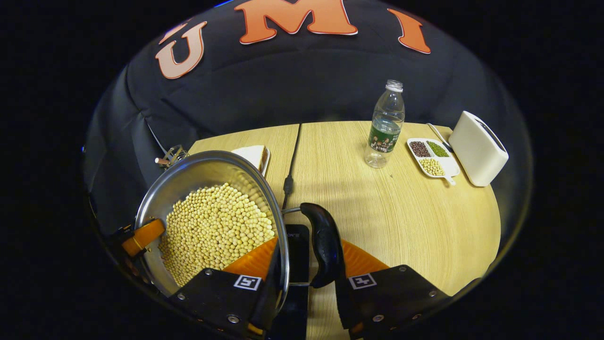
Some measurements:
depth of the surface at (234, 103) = 0.491m.
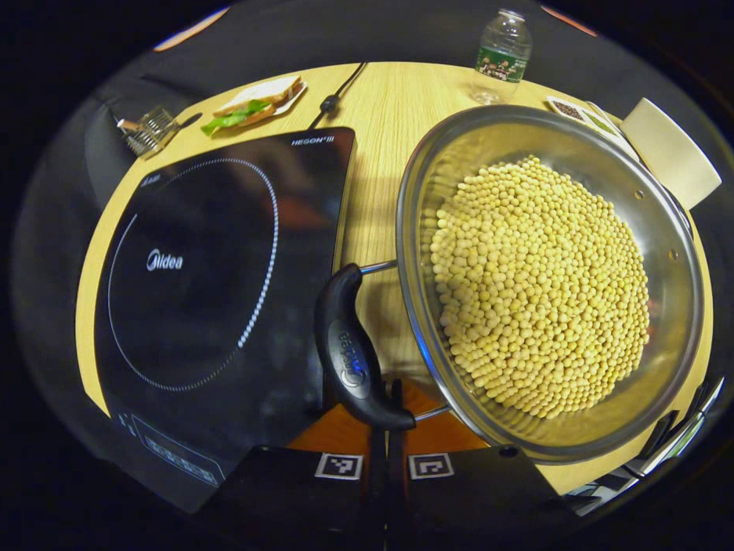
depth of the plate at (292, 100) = 0.219m.
